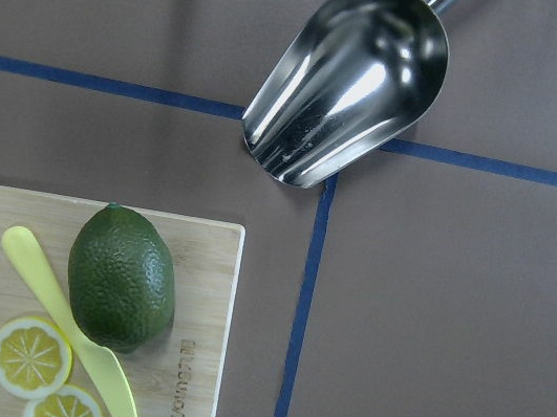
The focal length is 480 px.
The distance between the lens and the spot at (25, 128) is 35 cm.
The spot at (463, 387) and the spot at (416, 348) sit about 5 cm from each other.
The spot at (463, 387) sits 37 cm from the camera.
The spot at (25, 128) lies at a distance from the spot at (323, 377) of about 28 cm.
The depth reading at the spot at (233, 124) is 35 cm.
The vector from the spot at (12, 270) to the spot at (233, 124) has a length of 19 cm.
